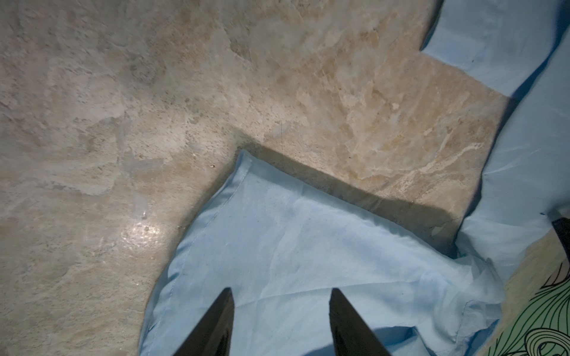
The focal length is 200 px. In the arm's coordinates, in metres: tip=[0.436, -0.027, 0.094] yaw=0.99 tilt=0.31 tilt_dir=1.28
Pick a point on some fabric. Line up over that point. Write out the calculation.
Fabric: pixel (278, 241)
Going straight down, the gripper lands at: (250, 213)
Offset right in the picture ≈ 0.025 m
Offset up in the picture ≈ -0.035 m
Picture right, in the arm's axes = (cos(yaw), sin(yaw)) = (cos(0.99), sin(0.99)) = (0.549, 0.836)
Picture up, in the arm's axes = (-sin(yaw), cos(yaw)) = (-0.836, 0.549)
Move = offset right × picture right + offset up × picture up = 0.025 × (0.549, 0.836) + (-0.035) × (-0.836, 0.549) = (0.043, 0.002) m
Target = tip + move = (0.436, -0.027) + (0.043, 0.002) = (0.479, -0.025) m
Distance to move = √(0.043² + 0.002²) = 0.043 m
Lined up to begin with (within 0.02 m)? 0.043 ≥ 0.02, so no
